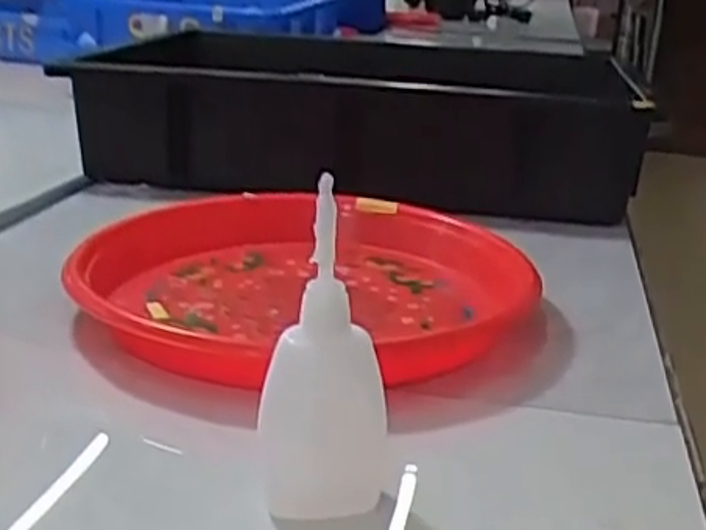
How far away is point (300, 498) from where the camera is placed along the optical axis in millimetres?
323

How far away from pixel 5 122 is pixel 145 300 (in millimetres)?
509

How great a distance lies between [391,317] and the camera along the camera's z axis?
0.499 metres

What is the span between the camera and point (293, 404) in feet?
1.035

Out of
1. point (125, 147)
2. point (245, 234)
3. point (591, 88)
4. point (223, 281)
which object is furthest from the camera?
point (591, 88)

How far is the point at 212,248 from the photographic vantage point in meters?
0.579

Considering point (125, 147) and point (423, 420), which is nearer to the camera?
point (423, 420)

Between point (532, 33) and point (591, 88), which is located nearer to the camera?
point (591, 88)

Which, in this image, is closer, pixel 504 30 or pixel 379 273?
pixel 379 273

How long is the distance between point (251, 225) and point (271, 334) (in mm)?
138

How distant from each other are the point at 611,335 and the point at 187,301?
222mm

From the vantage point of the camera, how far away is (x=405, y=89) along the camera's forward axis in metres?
0.663

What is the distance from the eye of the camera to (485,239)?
0.552 metres

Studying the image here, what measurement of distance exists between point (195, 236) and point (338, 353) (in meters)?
0.279

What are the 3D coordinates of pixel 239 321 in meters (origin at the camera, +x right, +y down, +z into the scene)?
(-0.057, 0.029, 0.481)

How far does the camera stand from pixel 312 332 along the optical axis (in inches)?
12.19

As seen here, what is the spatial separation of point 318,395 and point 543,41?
1963mm

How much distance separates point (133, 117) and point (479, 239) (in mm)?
275

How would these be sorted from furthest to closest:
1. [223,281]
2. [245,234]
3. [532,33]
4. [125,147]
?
[532,33], [125,147], [245,234], [223,281]

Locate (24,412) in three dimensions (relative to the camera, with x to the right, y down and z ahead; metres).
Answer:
(-0.138, 0.062, 0.403)

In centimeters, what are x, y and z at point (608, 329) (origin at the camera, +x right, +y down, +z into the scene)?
(13.5, 3.4, 49.9)

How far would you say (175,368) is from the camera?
0.429 meters

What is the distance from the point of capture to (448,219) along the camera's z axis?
579 mm
